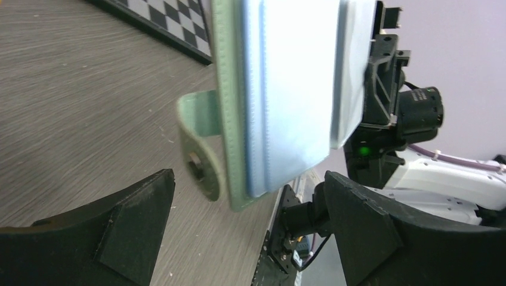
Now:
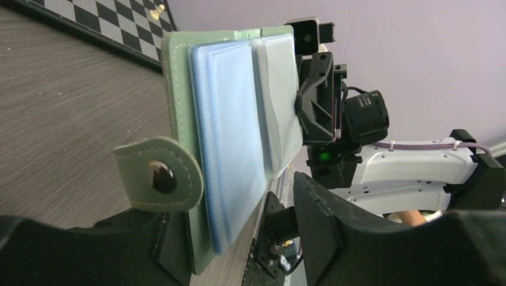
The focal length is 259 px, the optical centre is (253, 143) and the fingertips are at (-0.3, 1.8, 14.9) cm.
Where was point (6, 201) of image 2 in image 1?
[27, 171]
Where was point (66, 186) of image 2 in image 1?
[85, 162]
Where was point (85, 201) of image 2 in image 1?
[103, 179]
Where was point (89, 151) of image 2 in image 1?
[111, 128]
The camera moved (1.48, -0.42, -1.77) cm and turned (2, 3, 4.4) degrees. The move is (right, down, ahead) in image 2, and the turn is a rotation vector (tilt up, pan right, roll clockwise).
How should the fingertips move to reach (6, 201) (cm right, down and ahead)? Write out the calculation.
In image 1: (27, 171)
Lens distortion: small
With the camera's turn undone = (27, 171) rotated by (-2, -3, -4.4) degrees = (4, 201)
Parallax in x = 4 − 6 = -2 px, too small to triangulate
Depth ≈ 22.3 cm
Right of the camera ≈ -21.5 cm
Down from the camera ≈ 5.1 cm
Offset = (right, down, depth) − fingertips = (-21.5, 5.1, 22.3) − (-0.3, 1.8, 14.9) = (-21.2, 3.3, 7.4) cm
If I closed now, would that point be between the fingertips? no
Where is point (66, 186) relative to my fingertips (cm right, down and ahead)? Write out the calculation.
In image 1: (85, 162)
Lens distortion: small
With the camera's turn undone = (85, 162) rotated by (-2, -3, -4.4) degrees = (67, 186)
Parallax in x = 67 − 66 = 1 px, too small to triangulate
Depth ≈ 26.7 cm
Right of the camera ≈ -19.5 cm
Down from the camera ≈ 4.5 cm
Offset = (right, down, depth) − fingertips = (-19.5, 4.5, 26.7) − (-0.3, 1.8, 14.9) = (-19.2, 2.7, 11.8) cm
If I closed now, would that point be between the fingertips? no
